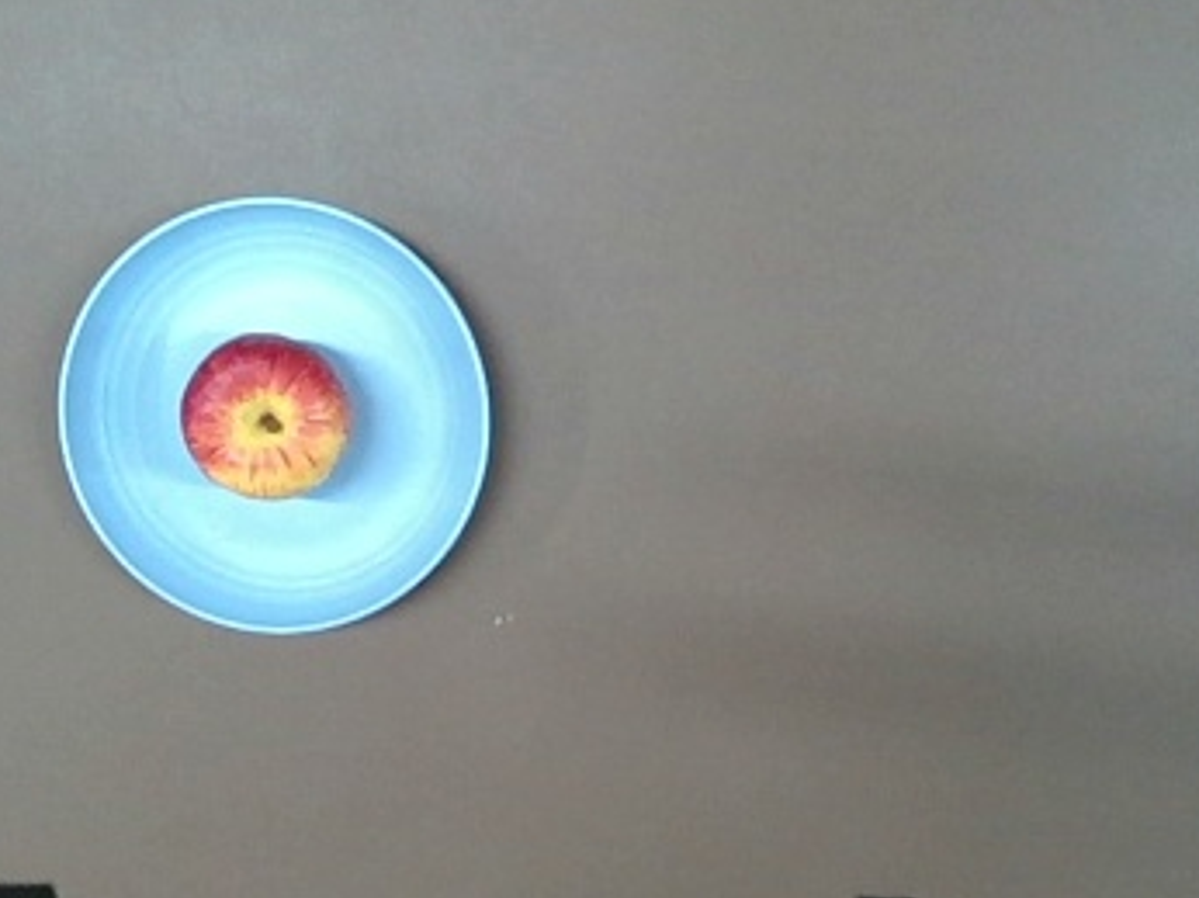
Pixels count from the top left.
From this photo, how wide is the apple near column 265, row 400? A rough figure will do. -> around 7 centimetres
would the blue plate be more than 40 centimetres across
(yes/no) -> no
